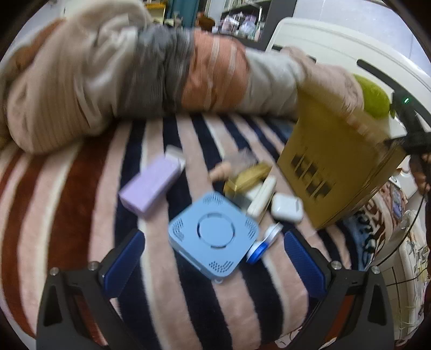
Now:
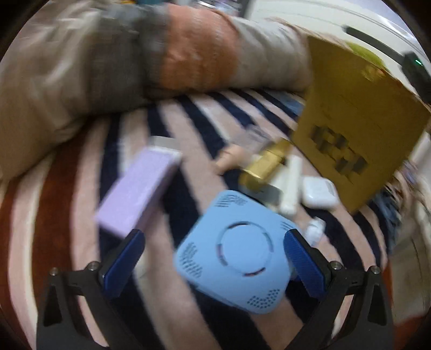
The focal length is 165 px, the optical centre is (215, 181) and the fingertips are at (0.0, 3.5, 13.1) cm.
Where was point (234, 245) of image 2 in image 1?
[208, 227]
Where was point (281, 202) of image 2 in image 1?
[249, 206]
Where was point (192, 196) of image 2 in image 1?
[189, 194]
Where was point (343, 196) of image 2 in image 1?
[310, 214]
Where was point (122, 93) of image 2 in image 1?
[146, 105]
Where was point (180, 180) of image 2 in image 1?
[181, 181]
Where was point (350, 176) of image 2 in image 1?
[316, 198]
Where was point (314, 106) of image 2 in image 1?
[296, 139]
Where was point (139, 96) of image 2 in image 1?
[160, 109]
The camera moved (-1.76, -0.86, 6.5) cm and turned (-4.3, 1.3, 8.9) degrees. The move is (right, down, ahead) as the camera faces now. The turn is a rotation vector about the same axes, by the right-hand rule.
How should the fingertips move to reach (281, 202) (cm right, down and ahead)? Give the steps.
Same point in image 1: (249, 206)
Lens distortion: small
Without the rotation = (249, 206) rotated by (4.3, -1.3, -8.9) degrees = (247, 188)
Parallax in x = 247 - 281 = -34 px
Pixels from centre = 247 - 215 = 32 px
Depth = (focal length · move right - pixels from centre · move ahead) / parallax = (165 · (-1.76) - 32 · 6.5) / (-34) = (-290.4 - 208) / (-34) = -498.4 / (-34) = 14.7 cm
Right of the camera ≈ 6.2 cm
Down from the camera ≈ 1.9 cm
From the fingertips = (right, down, depth) - fingertips = (6.2, 1.9, 14.7) - (0.0, 3.5, 13.1) = (6.2, -1.6, 1.6) cm
If I closed now, would that point be between the fingertips? no
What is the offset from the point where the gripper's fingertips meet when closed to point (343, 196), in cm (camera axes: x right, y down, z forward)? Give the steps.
Same point in image 1: (310, 214)
Lens distortion: too large to triangulate
Depth ≈ 17.1 cm
Right of the camera ≈ 17.0 cm
Down from the camera ≈ 2.0 cm
From the fingertips = (right, down, depth) - fingertips = (17.0, 2.0, 17.1) - (0.0, 3.5, 13.1) = (17.0, -1.5, 4.0) cm
If I closed now, would that point be between the fingertips? no
